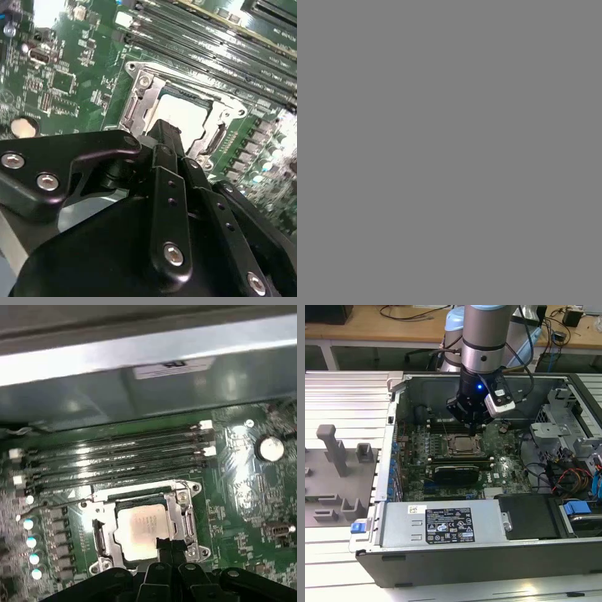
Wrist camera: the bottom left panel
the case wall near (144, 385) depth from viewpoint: 115 millimeters
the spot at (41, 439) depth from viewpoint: 208 millimeters
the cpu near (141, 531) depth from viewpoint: 200 millimeters
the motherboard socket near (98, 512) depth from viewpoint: 204 millimeters
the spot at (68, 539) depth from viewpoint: 208 millimeters
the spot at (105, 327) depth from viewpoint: 55 millimeters
